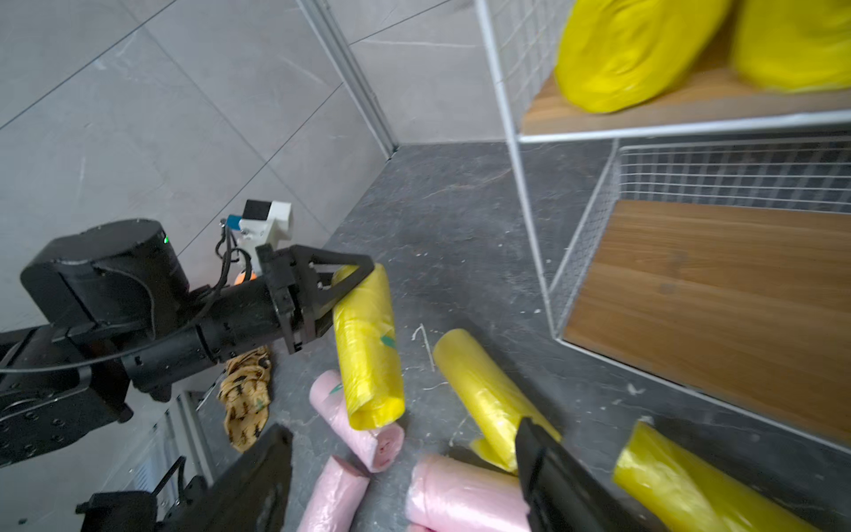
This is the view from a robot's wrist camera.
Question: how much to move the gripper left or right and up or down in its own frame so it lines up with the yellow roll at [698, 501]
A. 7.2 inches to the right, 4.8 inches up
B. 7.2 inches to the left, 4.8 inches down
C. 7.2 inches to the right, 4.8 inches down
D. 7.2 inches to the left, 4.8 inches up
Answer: C

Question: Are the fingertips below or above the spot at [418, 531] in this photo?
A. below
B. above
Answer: B

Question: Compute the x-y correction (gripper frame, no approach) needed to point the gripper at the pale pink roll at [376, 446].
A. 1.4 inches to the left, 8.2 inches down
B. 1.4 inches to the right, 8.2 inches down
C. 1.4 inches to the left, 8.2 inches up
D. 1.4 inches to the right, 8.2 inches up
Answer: A

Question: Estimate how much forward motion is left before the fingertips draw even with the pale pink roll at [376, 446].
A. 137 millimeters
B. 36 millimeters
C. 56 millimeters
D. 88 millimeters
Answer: A

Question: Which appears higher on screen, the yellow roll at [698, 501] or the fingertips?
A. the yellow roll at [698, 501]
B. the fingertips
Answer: B

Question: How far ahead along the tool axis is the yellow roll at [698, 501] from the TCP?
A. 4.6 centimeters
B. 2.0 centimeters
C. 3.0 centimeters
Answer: A

